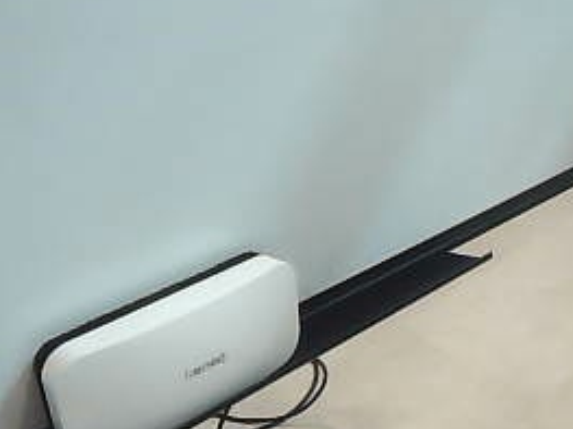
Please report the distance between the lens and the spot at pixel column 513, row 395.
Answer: 151.3 cm.
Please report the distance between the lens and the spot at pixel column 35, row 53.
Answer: 40.8 cm.
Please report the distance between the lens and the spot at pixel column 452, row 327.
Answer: 168.9 cm.
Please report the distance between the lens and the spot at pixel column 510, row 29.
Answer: 59.1 cm.
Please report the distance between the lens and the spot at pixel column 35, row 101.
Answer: 41.5 cm.
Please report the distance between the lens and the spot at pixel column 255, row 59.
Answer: 47.5 cm.
